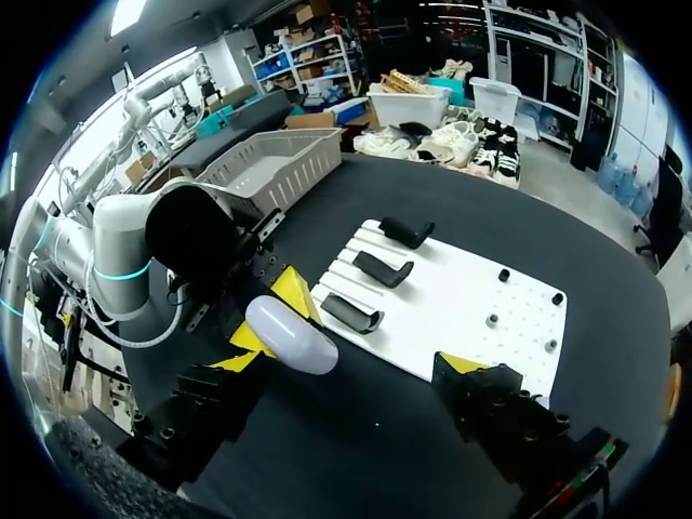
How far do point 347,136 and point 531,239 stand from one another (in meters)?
1.749

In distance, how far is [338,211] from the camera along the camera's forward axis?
1.189ft

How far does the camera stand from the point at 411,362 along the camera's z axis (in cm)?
20.3

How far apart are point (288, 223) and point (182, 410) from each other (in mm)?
356

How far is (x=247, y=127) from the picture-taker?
3.304 ft

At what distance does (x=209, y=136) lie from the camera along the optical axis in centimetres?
138.0

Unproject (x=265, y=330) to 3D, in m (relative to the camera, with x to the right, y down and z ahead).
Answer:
(-0.041, 0.029, 0.103)

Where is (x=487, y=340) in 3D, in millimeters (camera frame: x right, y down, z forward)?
(138, 69, 193)

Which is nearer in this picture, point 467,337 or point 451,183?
point 467,337

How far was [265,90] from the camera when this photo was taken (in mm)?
3395

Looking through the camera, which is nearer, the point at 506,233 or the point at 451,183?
the point at 506,233

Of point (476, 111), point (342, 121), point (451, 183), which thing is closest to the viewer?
point (451, 183)

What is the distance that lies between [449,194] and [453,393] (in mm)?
332

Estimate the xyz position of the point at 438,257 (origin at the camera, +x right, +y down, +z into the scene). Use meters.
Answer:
(0.105, -0.017, 0.260)

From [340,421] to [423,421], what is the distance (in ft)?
0.264

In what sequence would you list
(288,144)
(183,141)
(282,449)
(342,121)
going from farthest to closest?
(183,141), (342,121), (288,144), (282,449)

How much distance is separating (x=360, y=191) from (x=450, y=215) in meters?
0.160

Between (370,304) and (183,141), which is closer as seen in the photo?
(370,304)

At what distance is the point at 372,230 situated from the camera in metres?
0.308

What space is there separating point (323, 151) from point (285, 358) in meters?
0.408

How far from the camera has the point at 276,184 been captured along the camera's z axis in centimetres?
34.7

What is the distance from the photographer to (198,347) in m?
0.269

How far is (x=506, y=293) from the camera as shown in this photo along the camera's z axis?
0.699 ft
